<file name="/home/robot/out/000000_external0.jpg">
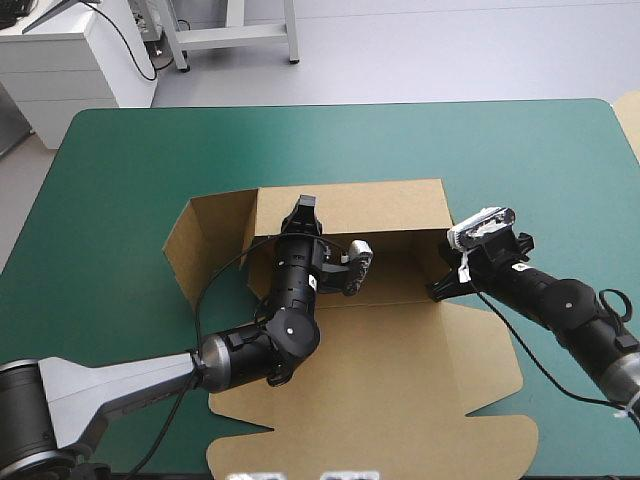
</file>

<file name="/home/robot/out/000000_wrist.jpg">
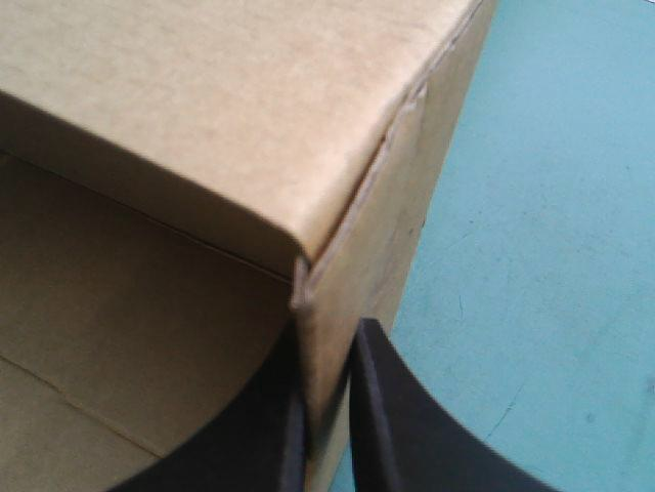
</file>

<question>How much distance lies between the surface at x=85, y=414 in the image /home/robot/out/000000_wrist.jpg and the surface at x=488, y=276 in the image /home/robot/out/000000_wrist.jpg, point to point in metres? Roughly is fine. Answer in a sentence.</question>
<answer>The direct distance between the surface at x=85, y=414 in the image /home/robot/out/000000_wrist.jpg and the surface at x=488, y=276 in the image /home/robot/out/000000_wrist.jpg works out to 0.21 m.</answer>
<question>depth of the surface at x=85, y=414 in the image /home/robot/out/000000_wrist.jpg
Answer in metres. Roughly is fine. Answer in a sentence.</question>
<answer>The camera's distance to the surface at x=85, y=414 in the image /home/robot/out/000000_wrist.jpg comes out to 0.23 m.</answer>
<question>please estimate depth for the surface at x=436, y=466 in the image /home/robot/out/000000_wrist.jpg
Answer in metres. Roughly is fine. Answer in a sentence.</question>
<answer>In camera coordinates, the surface at x=436, y=466 in the image /home/robot/out/000000_wrist.jpg has a depth of 0.06 m.</answer>
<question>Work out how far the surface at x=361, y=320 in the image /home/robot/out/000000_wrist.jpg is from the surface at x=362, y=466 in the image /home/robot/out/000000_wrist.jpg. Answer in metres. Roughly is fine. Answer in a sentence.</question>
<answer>The Euclidean distance from the surface at x=361, y=320 in the image /home/robot/out/000000_wrist.jpg to the surface at x=362, y=466 in the image /home/robot/out/000000_wrist.jpg measures 0.03 m.</answer>
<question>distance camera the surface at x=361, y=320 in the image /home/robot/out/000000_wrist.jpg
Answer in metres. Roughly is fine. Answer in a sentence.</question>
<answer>Relative to the camera, the surface at x=361, y=320 in the image /home/robot/out/000000_wrist.jpg sits at a depth of 0.12 m.</answer>
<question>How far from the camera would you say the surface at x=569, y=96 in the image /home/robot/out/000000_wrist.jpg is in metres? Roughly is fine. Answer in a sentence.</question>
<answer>The camera's distance to the surface at x=569, y=96 in the image /home/robot/out/000000_wrist.jpg comes out to 0.38 m.</answer>
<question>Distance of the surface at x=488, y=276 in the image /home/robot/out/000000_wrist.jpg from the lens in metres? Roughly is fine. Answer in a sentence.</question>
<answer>Measured from the camera, the surface at x=488, y=276 in the image /home/robot/out/000000_wrist.jpg is 0.28 m away.</answer>
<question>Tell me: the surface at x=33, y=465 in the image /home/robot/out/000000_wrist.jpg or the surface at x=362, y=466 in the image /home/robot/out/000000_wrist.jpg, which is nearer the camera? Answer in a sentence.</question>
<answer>The surface at x=33, y=465 in the image /home/robot/out/000000_wrist.jpg and the surface at x=362, y=466 in the image /home/robot/out/000000_wrist.jpg differ in depth, and the closer of them is the surface at x=362, y=466 in the image /home/robot/out/000000_wrist.jpg.</answer>
